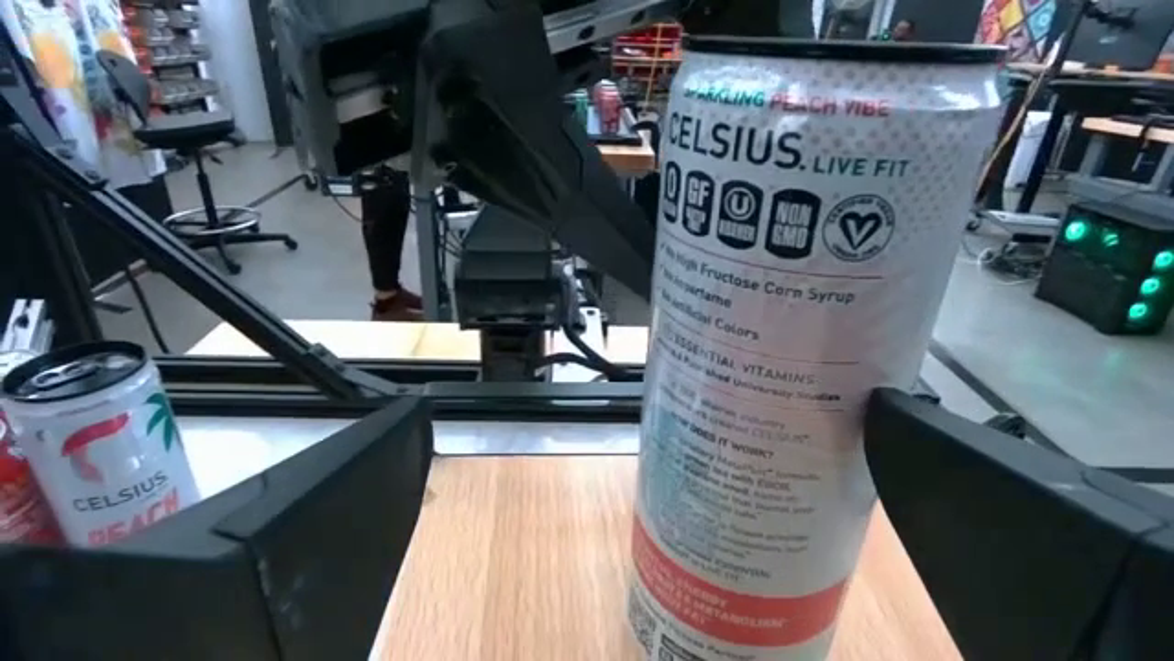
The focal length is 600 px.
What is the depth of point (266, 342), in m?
0.481
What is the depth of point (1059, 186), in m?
3.452
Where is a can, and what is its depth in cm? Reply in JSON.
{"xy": [830, 134], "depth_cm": 8.5}
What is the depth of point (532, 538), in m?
0.206
